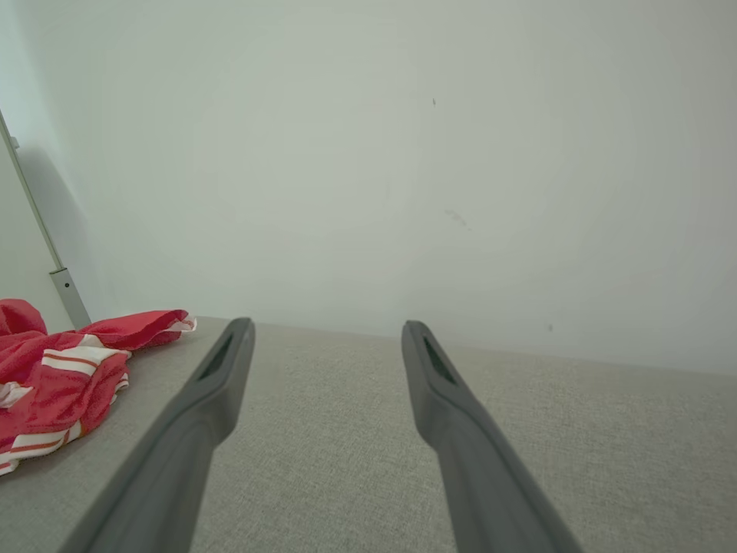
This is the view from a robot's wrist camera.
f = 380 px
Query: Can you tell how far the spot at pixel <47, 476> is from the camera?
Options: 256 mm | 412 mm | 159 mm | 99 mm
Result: 256 mm
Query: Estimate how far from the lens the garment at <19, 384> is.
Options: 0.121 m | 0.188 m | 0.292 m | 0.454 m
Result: 0.292 m
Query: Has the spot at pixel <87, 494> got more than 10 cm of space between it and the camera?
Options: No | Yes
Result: Yes
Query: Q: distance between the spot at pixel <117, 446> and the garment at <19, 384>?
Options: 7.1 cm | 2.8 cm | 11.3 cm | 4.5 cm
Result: 11.3 cm
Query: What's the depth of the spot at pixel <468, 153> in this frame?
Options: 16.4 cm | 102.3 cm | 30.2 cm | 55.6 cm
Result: 55.6 cm
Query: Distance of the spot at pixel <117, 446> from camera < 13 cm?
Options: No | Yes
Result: No
